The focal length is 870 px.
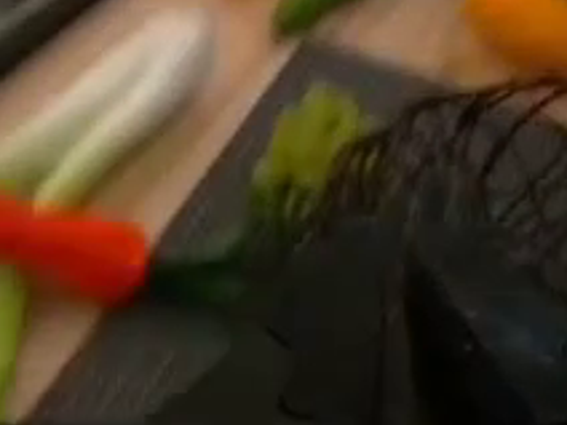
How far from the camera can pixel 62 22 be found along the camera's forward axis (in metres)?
0.607

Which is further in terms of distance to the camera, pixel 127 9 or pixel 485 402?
pixel 127 9

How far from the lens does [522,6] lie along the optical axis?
0.620 metres

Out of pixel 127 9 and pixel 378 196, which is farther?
pixel 127 9

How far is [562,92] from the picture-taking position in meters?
0.615

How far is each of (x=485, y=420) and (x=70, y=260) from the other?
362mm

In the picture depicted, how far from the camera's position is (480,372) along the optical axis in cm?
7.7

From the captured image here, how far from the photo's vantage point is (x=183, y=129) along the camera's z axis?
0.545 meters

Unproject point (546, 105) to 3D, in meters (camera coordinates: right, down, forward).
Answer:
(0.189, -0.077, 0.609)

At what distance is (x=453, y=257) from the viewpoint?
0.308 ft

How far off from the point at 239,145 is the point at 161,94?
6.0cm

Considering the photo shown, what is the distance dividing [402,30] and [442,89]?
7.4cm

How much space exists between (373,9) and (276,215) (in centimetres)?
29.2

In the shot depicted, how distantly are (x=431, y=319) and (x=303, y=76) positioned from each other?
1.698 ft

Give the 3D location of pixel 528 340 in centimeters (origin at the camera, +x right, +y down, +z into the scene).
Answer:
(2.1, 1.1, 7.3)

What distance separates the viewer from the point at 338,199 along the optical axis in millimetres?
405

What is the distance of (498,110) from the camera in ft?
1.964

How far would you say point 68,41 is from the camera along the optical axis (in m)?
0.594

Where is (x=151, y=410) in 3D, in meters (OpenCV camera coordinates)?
(-0.059, 0.088, 0.408)

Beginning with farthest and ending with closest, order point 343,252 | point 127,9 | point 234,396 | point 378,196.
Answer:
point 127,9
point 378,196
point 343,252
point 234,396

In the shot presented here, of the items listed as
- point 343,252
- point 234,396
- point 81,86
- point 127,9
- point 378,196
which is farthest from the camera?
point 127,9

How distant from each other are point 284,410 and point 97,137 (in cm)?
43.7

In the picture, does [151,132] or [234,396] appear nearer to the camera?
[234,396]
